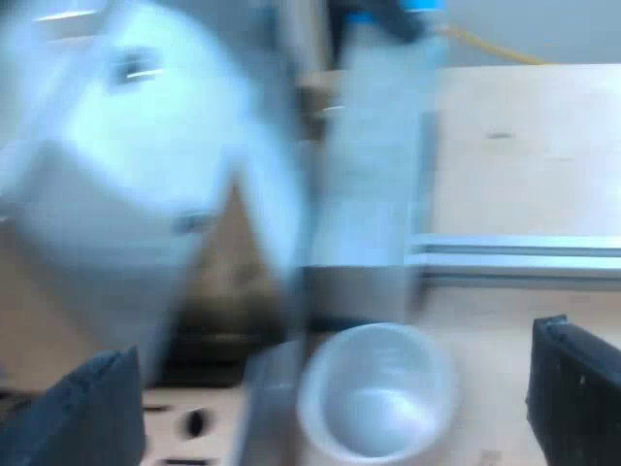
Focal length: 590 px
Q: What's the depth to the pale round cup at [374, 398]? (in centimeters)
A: 38.3
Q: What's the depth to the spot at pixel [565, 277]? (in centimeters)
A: 45.0
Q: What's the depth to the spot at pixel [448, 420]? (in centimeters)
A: 41.0
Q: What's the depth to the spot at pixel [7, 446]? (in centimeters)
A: 7.1
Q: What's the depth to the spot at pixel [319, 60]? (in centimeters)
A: 66.5
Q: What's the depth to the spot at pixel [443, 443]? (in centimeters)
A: 40.2
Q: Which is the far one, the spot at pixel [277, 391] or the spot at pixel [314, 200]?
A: spot at pixel [314, 200]
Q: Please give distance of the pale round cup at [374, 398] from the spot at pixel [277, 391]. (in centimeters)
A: 6.2
